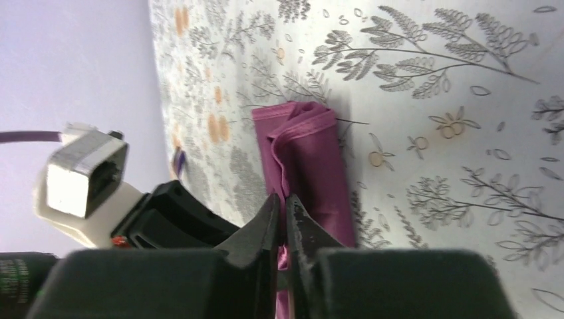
Depth estimate for the napkin near x=309, y=165, please.
Answer: About 0.156 metres
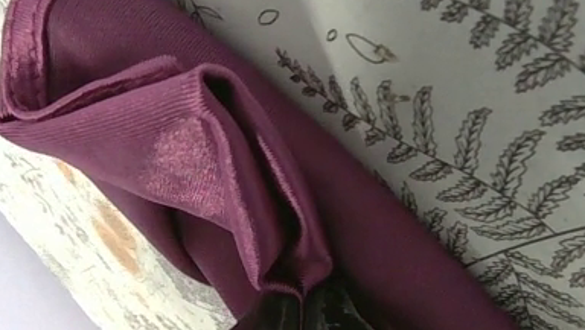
Depth estimate for the napkin near x=174, y=157, please.
Answer: About 0.126 metres
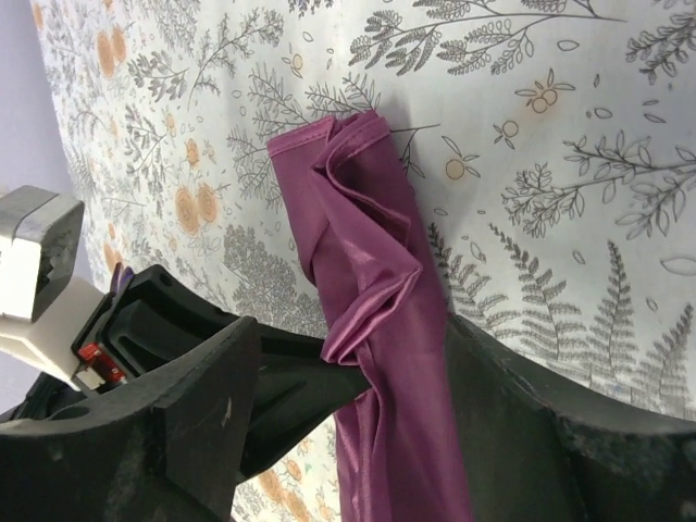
Depth estimate for the napkin near x=367, y=250, please.
Answer: About 0.187 metres
